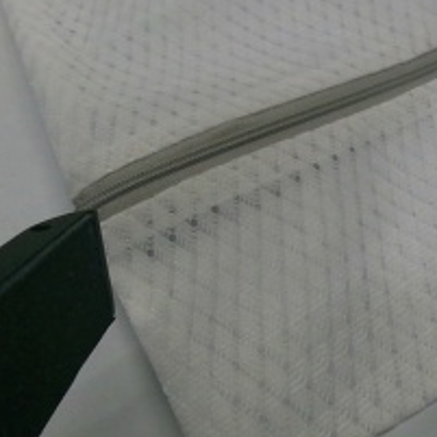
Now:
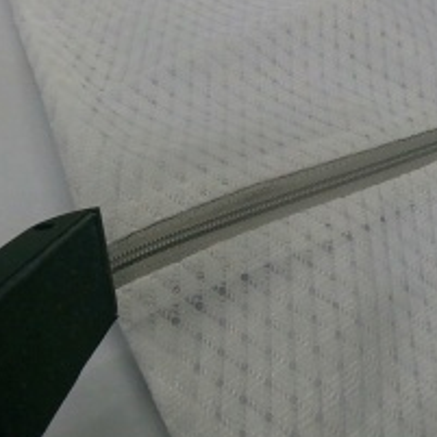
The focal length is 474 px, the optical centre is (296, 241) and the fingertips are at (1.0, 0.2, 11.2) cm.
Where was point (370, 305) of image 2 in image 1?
[337, 229]
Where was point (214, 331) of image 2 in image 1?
[186, 260]
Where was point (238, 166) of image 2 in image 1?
[207, 108]
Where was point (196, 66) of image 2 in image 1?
[169, 20]
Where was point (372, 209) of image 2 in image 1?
[341, 140]
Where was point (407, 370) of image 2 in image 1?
[378, 289]
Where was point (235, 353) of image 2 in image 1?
[207, 278]
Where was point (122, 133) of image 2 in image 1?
[98, 86]
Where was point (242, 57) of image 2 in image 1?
[213, 8]
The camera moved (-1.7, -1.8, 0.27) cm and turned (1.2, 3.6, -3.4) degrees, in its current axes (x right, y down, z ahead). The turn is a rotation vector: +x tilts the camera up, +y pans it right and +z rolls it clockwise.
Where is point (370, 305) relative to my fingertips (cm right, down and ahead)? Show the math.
In image 1: (337, 229)
Lens distortion: small
With the camera's turn undone = (337, 229) rotated by (-1.2, -3.6, 3.4) degrees = (307, 241)
Parallax in y = 241 - 305 = -64 px
Pixels from centre = 241 - 241 = 0 px
Depth = (focal length * move down - pixels from centre * move ahead) / parallax = (474 * (-1.8) - 0 * 0.27) / (-64) = (-853.2 - 0) / (-64) = -853.2 / (-64) = 13.3 cm
Right of the camera = (x - centre x) * depth / focal length = (370 - 296) * 13.3 / 474 = 2.1 cm
Down from the camera = (y - centre y) * depth / focal length = (305 - 241) * 13.3 / 474 = 1.8 cm
Offset = (right, down, depth) - fingertips = (2.1, 1.8, 13.3) - (1.0, 0.2, 11.2) = (1.1, 1.6, 2.1) cm
If I closed now, would that point be between the fingertips? no
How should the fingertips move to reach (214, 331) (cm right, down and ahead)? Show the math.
In image 1: (186, 260)
Lens distortion: small
With the camera's turn undone = (186, 260) rotated by (-1.2, -3.6, 3.4) degrees = (153, 263)
Parallax in y = 263 - 331 = -68 px
Pixels from centre = 263 - 241 = 22 px
Depth = (focal length * move down - pixels from centre * move ahead) / parallax = (474 * (-1.8) - 22 * 0.27) / (-68) = (-853.2 - 5.94) / (-68) = -859.14 / (-68) = 12.6 cm
Right of the camera = (x - centre x) * depth / focal length = (214 - 296) * 12.6 / 474 = -2.2 cm
Down from the camera = (y - centre y) * depth / focal length = (331 - 241) * 12.6 / 474 = 2.4 cm
Offset = (right, down, depth) - fingertips = (-2.2, 2.4, 12.6) - (1.0, 0.2, 11.2) = (-3.2, 2.2, 1.4) cm
If I closed now, would that point be between the fingertips? no
